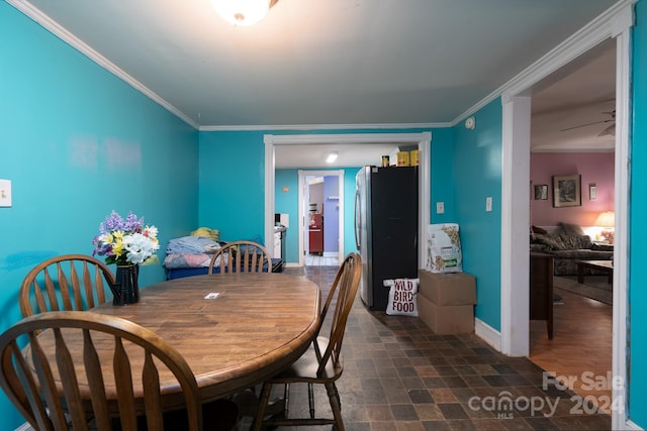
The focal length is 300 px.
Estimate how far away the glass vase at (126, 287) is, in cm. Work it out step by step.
Endpoints: (126, 264), (126, 304)
Physical size ≈ 18.8 cm
Size in the image = 304 - 264 = 40 px
Depth = focal length * physical size / size in the image = 300 * 18.8 / 40 = 141.0 cm
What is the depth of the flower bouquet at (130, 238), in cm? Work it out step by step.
Endpoints: (92, 241), (159, 241)
Physical size ≈ 30.5 cm
Size in the image = 159 - 92 = 67 px
Depth = focal length * physical size / size in the image = 300 * 30.5 / 67 = 136.6 cm
